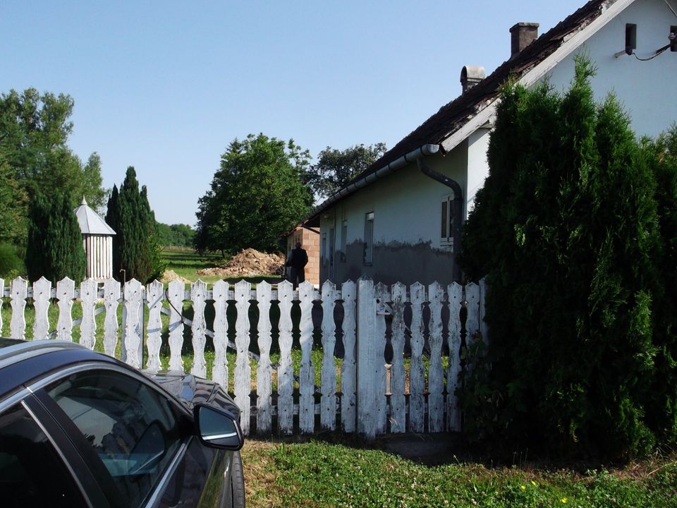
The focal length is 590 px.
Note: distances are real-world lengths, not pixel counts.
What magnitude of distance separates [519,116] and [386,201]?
24.2 ft

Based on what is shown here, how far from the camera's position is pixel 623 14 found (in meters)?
8.45

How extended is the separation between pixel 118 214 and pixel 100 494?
25.9m

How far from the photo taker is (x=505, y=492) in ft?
13.7

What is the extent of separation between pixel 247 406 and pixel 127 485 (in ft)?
11.9

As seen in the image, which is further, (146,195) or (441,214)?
(146,195)

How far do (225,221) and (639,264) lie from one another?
4940cm

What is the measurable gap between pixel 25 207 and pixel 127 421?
50.5 metres

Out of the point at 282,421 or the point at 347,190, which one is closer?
the point at 282,421

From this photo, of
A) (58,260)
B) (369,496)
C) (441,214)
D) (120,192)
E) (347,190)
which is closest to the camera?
(369,496)

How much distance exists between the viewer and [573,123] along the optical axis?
15.4 feet

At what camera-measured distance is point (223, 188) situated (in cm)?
5488

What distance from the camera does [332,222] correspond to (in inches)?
793

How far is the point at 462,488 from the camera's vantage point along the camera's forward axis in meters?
4.23

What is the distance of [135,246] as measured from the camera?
81.5ft

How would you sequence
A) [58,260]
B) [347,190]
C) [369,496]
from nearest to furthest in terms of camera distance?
[369,496], [347,190], [58,260]

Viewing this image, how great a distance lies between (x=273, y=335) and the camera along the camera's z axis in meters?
11.9

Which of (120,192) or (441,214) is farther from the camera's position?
(120,192)

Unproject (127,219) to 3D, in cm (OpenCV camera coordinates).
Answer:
(-899, -149, 2528)

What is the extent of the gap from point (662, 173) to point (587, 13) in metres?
4.55

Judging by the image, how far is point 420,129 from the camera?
15242 mm

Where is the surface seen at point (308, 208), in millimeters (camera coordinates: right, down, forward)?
(-2716, -4122, 53844)

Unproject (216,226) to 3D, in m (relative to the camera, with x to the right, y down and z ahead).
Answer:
(-10.72, -2.45, 52.34)
